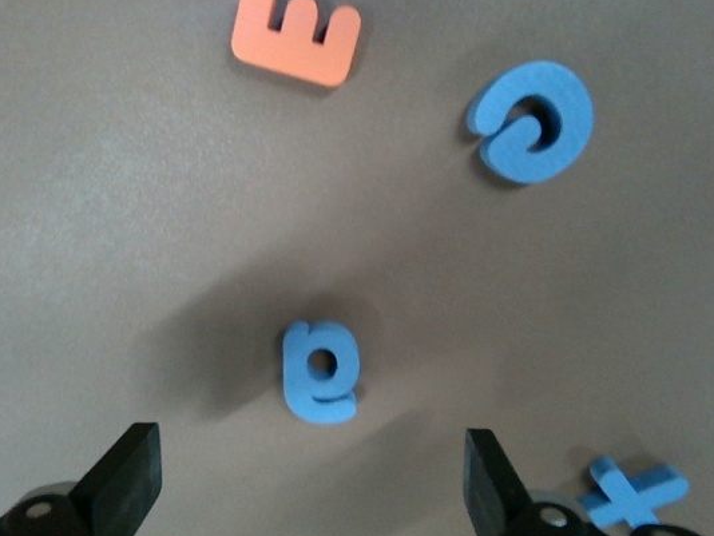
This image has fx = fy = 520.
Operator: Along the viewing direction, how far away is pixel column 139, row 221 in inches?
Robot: about 6.1 inches
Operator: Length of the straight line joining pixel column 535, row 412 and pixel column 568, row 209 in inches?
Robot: about 2.8 inches
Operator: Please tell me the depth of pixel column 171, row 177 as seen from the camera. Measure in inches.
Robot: about 5.9 inches
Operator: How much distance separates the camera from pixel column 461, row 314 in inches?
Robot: about 6.6 inches
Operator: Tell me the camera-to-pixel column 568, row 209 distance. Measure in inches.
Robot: about 6.2 inches
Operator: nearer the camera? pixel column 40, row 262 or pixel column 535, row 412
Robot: pixel column 40, row 262
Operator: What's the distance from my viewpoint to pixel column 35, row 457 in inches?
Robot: about 7.0 inches
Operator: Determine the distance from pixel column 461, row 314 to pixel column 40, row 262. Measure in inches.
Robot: about 5.2 inches
